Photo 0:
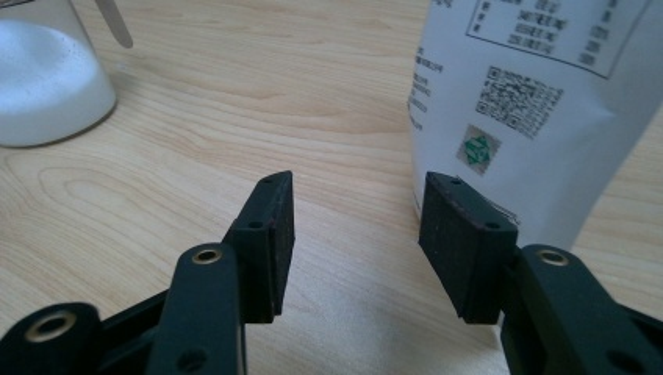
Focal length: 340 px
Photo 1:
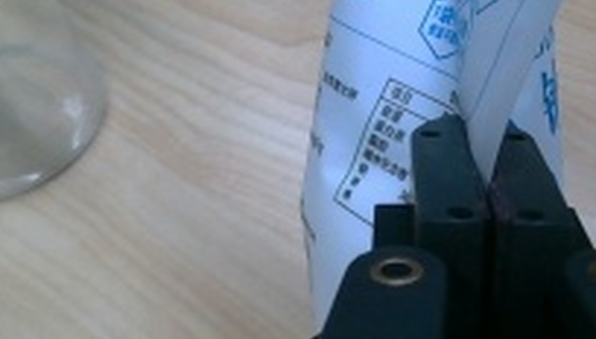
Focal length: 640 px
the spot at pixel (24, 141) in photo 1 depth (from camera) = 24 cm
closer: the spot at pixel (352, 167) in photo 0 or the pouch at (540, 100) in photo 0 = the pouch at (540, 100) in photo 0
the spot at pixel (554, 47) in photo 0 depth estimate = 8 cm
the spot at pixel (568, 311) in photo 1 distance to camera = 7 cm
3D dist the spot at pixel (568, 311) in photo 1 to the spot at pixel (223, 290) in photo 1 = 17 cm
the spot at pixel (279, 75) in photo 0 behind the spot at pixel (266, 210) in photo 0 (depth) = 18 cm
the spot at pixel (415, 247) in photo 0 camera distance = 15 cm
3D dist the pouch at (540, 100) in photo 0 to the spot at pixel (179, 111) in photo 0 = 21 cm
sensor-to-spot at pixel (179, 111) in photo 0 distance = 23 cm
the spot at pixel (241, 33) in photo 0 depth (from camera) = 32 cm
